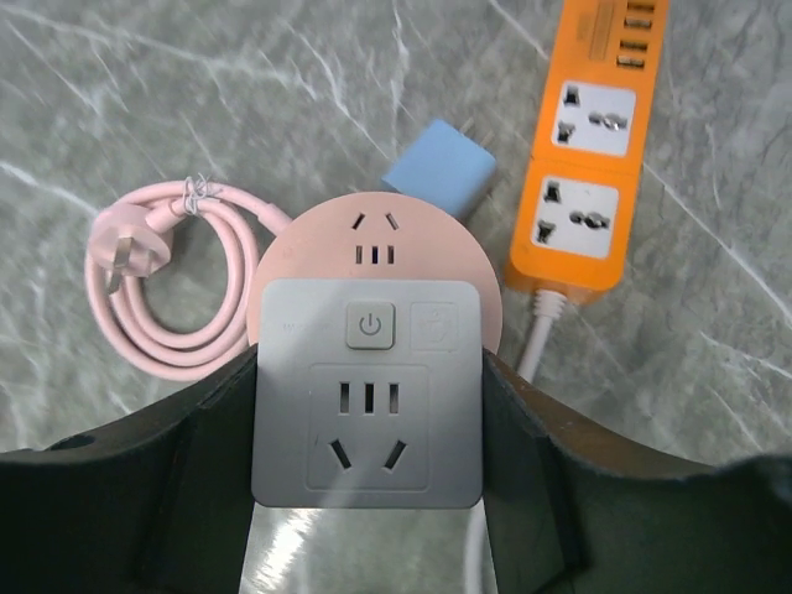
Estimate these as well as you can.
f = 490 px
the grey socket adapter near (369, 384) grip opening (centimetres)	6
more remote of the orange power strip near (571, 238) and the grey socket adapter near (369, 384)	orange power strip
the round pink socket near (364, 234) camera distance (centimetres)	19
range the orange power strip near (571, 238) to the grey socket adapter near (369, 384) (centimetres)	13
